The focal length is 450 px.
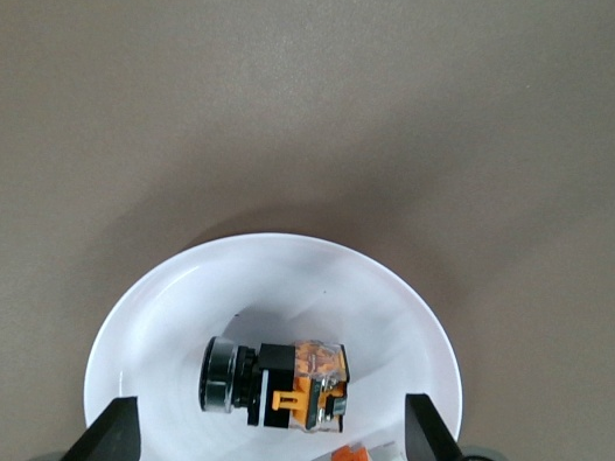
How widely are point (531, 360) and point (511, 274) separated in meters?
0.051

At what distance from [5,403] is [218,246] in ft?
0.502

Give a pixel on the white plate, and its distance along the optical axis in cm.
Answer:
(274,288), 22.4 cm

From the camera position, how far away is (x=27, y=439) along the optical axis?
0.245m

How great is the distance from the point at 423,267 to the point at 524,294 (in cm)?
5.6

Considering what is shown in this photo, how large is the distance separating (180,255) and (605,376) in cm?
23.5

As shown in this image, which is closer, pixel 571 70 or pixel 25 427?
pixel 571 70

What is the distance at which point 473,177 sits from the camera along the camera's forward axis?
0.726ft

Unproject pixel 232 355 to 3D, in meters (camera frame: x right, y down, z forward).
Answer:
(-0.035, 0.059, 0.211)

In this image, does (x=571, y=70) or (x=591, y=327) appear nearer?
(x=571, y=70)

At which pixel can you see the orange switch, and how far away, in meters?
[274, 382], 0.203 meters

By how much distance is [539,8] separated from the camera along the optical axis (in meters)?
0.206

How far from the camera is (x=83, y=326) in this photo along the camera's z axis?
233 mm

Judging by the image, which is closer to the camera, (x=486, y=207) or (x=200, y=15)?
(x=200, y=15)

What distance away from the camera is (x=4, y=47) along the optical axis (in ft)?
0.667

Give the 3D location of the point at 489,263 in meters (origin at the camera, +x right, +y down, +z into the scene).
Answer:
(0.093, 0.017, 0.230)

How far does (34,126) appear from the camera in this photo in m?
0.211

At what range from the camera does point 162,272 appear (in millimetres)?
213

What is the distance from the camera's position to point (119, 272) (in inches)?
8.96
